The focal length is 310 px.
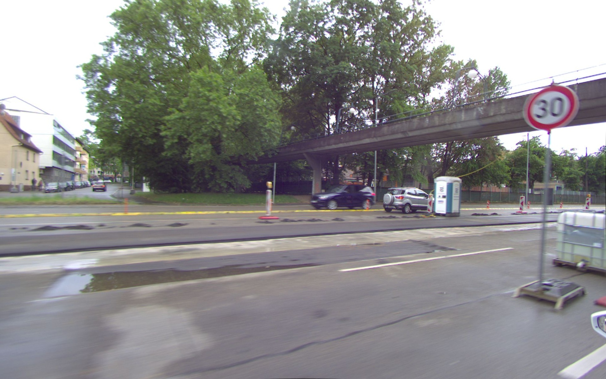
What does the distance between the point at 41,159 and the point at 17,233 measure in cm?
7051

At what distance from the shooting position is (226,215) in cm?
1424

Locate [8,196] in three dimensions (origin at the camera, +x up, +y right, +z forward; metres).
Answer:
(-0.27, -16.69, 17.50)

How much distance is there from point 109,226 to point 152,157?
2815cm

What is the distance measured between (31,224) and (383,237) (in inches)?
435

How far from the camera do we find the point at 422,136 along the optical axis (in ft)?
67.4

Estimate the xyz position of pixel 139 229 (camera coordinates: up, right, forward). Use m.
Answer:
(-1.09, -4.99, 9.34)

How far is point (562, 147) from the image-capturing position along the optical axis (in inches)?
2569

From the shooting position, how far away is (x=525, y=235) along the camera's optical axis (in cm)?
1091

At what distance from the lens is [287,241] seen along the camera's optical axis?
8759 mm

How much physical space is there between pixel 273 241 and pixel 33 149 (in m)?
62.3

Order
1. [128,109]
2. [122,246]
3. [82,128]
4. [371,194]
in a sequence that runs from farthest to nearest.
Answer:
[82,128] > [128,109] > [371,194] > [122,246]

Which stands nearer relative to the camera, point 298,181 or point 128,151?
point 128,151

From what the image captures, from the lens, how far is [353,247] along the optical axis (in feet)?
26.0

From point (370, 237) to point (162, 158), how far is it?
3210 cm

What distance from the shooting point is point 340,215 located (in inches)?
609

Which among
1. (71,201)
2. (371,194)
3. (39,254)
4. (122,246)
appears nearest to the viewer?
(39,254)

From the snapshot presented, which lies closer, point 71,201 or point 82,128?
point 71,201

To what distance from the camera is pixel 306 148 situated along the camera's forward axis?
30550 millimetres

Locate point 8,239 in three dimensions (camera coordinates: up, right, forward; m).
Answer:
(-1.08, -7.06, 7.38)

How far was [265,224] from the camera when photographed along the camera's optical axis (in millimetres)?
11326

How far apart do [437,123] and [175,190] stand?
102 ft

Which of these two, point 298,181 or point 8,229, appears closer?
point 8,229
